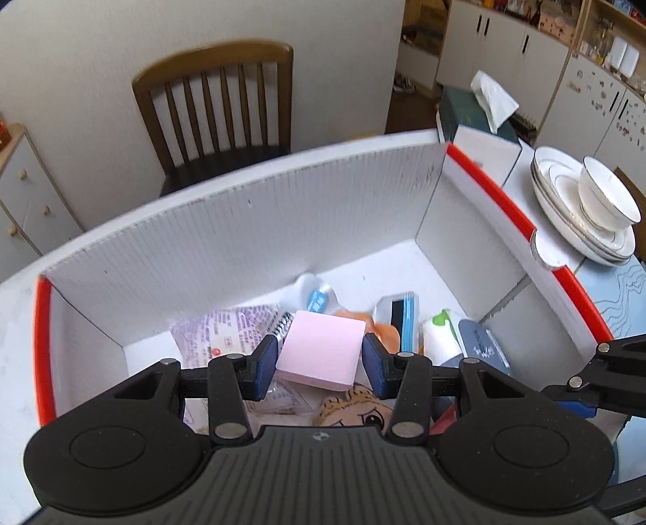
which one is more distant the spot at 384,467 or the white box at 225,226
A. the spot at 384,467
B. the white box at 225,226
B. the white box at 225,226
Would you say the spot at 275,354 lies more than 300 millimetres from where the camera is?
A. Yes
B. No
B. No
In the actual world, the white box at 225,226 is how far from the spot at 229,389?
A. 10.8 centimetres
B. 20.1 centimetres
A. 10.8 centimetres
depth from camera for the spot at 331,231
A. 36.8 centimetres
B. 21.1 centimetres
B. 21.1 centimetres
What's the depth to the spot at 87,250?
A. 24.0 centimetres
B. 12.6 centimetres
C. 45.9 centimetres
B. 12.6 centimetres
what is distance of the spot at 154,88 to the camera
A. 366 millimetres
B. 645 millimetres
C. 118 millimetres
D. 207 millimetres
B. 645 millimetres
